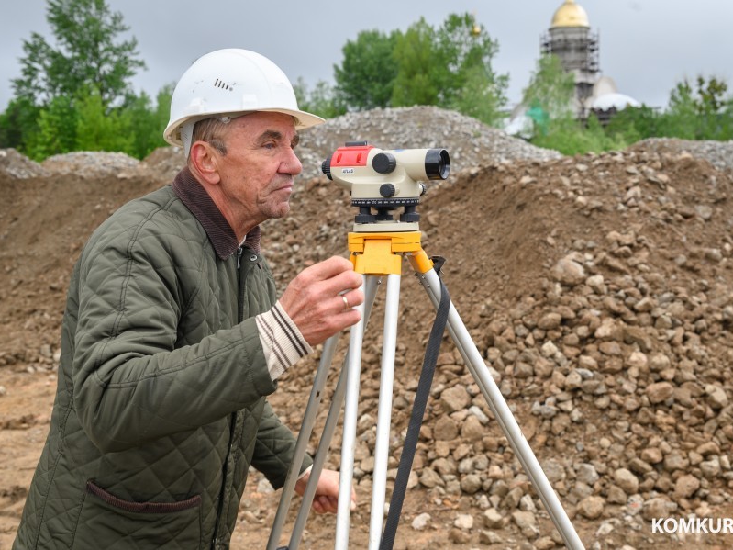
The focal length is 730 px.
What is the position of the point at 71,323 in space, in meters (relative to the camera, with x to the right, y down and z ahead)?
(-0.75, 0.12, 1.86)

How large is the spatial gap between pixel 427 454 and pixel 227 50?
3463mm

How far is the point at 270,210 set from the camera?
6.51 ft

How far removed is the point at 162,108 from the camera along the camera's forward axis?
35342 mm

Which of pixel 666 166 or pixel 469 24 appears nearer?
pixel 666 166

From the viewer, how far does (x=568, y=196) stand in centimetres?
649

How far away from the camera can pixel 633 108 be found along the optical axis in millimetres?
35548

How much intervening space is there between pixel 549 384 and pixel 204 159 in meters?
3.62

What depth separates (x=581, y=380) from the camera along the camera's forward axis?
16.1 feet

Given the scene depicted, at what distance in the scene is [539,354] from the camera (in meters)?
5.18

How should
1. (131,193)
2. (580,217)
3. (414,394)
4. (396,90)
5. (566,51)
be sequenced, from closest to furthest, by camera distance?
1. (414,394)
2. (580,217)
3. (131,193)
4. (396,90)
5. (566,51)

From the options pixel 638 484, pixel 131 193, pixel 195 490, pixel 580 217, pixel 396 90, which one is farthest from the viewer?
pixel 396 90

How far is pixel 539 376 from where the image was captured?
504cm

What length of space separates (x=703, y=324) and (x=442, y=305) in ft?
12.7

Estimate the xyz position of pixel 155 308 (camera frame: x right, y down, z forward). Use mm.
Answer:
(-453, 71, 1578)

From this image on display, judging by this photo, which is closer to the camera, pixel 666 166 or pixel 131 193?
pixel 666 166

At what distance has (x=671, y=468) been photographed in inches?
176

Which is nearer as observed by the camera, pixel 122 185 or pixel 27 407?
pixel 27 407

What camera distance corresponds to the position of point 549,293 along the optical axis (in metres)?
5.48

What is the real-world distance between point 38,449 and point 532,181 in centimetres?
499

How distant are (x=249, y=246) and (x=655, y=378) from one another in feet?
12.1

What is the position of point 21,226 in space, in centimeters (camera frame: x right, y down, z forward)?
(-565, -80, 1208)

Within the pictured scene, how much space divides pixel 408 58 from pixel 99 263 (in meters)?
33.8
